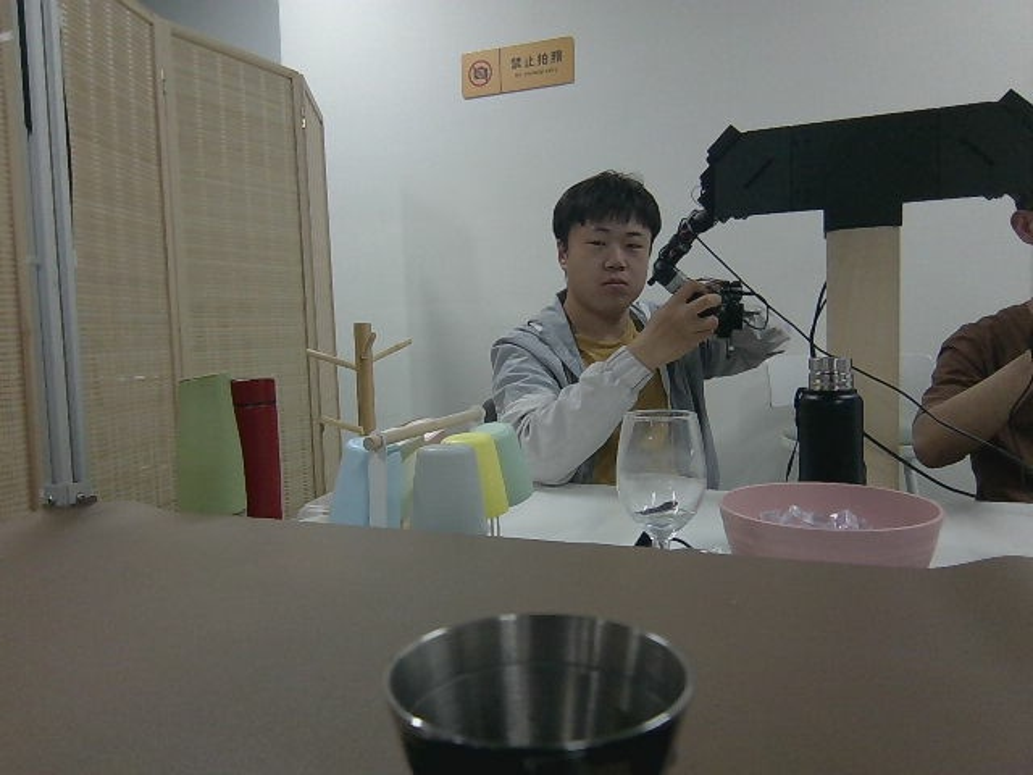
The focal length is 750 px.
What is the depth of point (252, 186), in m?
1.76
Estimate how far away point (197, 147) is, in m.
1.63
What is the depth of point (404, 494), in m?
0.76
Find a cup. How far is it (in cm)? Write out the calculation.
Position in the image: (446, 477)
Endpoints: (412, 489), (480, 489)
Span in the image = 480 - 412 = 68 px
Actual span ~ 6.4 cm
Depth = focal length * actual span / span in the image = 750 * 6.4 / 68 = 70.6 cm
